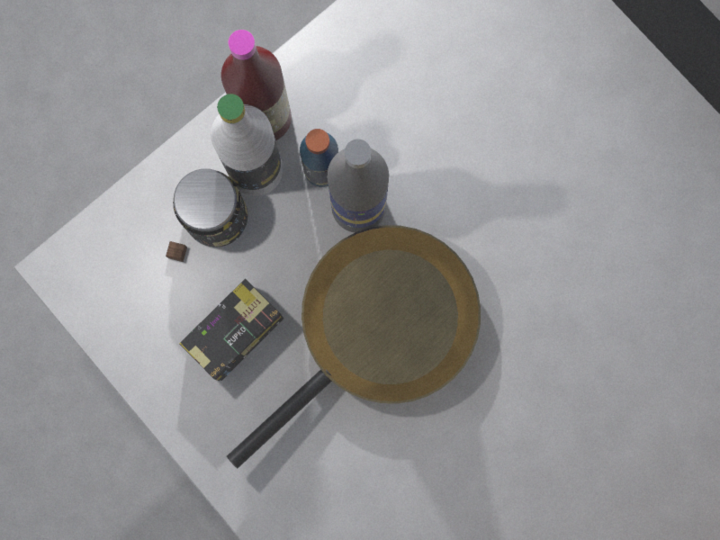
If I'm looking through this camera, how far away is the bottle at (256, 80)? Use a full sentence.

From where the picture was taken, the bottle at (256, 80) is about 4.3 feet away.

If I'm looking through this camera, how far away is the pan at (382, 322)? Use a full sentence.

From where the picture was taken, the pan at (382, 322) is about 4.9 feet away.

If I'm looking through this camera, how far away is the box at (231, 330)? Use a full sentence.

From where the picture was taken, the box at (231, 330) is about 4.7 feet away.

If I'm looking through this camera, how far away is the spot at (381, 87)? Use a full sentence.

From where the picture was taken, the spot at (381, 87) is about 5.1 feet away.

